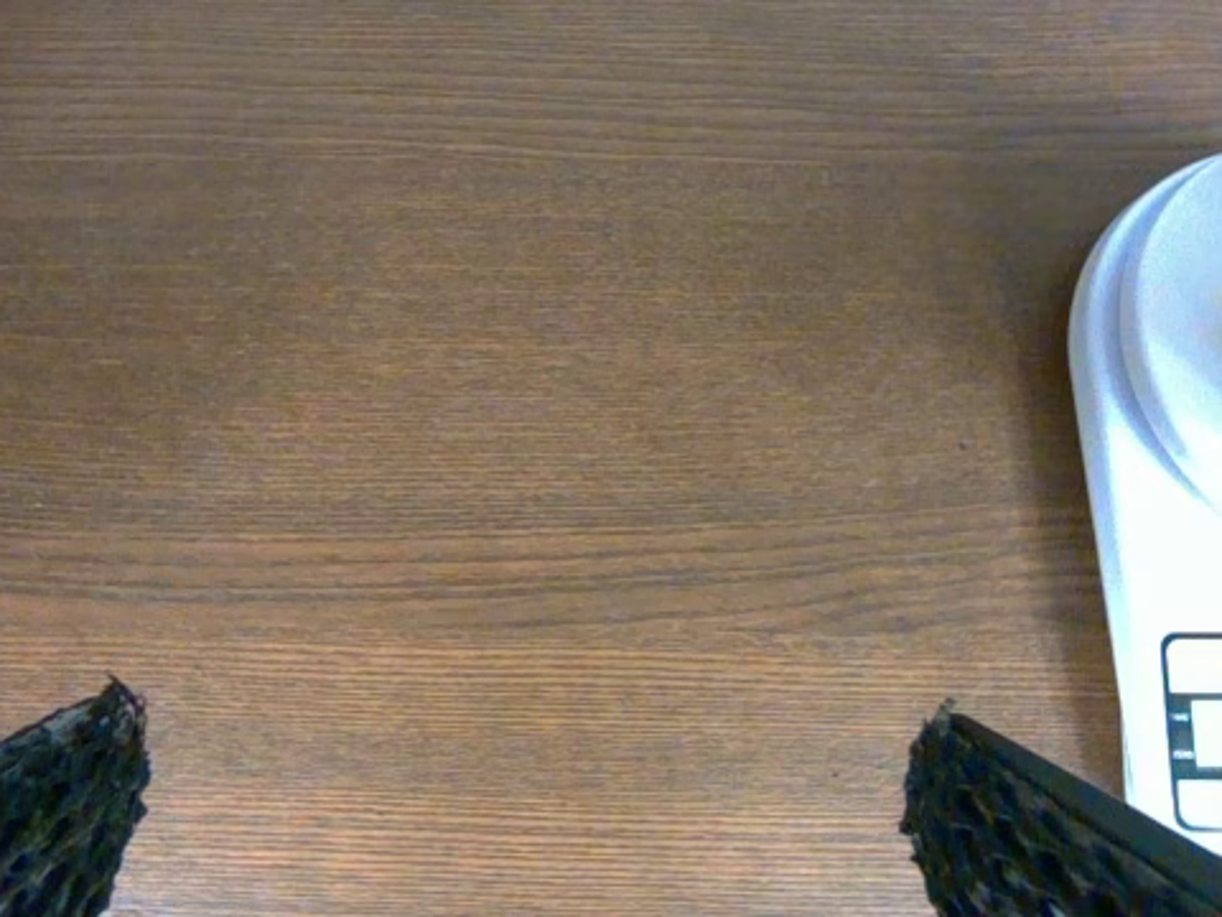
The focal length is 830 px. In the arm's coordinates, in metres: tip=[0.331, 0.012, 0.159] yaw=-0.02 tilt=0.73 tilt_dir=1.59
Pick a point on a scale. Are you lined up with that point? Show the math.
Scale: at (1220, 500)
Going straight down, the gripper lands at: (554, 712)
Error right in the picture ≈ 0.196 m
Error up in the picture ≈ 0.063 m
Picture right, in the arm's axes = (cos(yaw), sin(yaw)) = (cos(-0.02), sin(-0.02)) = (1.000, -0.020)
Picture up, in the arm's axes = (-sin(yaw), cos(yaw)) = (0.020, 1.000)
Move = error right * picture right + error up * picture up = 0.196 * (1.000, -0.020) + 0.063 * (0.020, 1.000) = (0.197, 0.059) m
Goal = tip + move = (0.331, 0.012) + (0.197, 0.059) = (0.528, 0.071) m
Distance to move = sqrt(0.197^2 + 0.059^2) = 0.206 m
Lined up (within 0.02 m)? 0.206 >= 0.02, so no
